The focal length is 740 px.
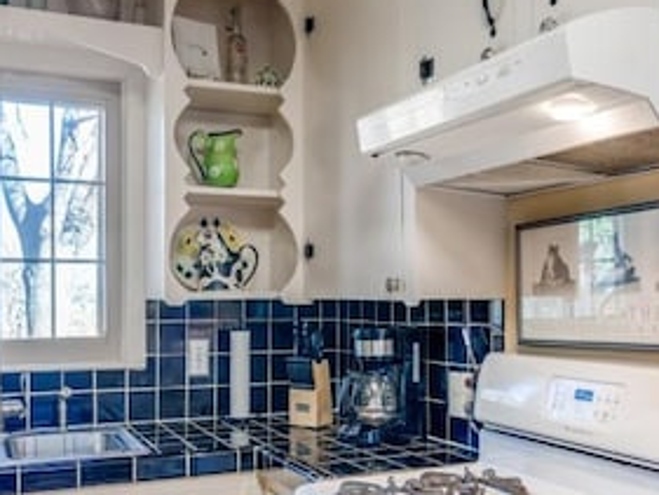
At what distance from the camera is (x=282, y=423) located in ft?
7.99

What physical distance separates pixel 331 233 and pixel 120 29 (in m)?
0.89

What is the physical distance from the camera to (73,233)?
97.6 inches

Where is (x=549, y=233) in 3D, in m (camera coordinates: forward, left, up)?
(1.80, -0.51, 0.03)

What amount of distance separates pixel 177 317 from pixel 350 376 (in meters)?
0.66

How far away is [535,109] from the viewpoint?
132 cm

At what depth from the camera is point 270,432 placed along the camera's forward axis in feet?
7.41

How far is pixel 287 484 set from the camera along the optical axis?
1.87 meters

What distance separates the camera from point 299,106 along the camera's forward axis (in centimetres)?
250

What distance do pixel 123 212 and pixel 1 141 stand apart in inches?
17.6

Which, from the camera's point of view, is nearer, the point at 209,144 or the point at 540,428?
the point at 540,428

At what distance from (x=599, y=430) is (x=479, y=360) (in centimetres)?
51

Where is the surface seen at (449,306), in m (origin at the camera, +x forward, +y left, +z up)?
(2.12, -0.33, -0.17)

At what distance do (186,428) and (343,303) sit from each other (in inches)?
27.3

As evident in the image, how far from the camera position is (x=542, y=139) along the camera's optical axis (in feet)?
4.61

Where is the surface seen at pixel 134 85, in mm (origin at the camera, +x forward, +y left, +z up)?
(2521, 664, 541)

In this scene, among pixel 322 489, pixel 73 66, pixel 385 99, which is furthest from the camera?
pixel 73 66

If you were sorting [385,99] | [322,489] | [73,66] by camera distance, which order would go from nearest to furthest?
[322,489] → [385,99] → [73,66]

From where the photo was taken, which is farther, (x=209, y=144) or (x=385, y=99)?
(x=209, y=144)

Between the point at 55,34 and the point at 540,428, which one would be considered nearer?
the point at 540,428

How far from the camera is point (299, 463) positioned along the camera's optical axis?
73.1 inches

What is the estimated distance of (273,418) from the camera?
8.25 feet

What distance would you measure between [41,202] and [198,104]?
62 centimetres
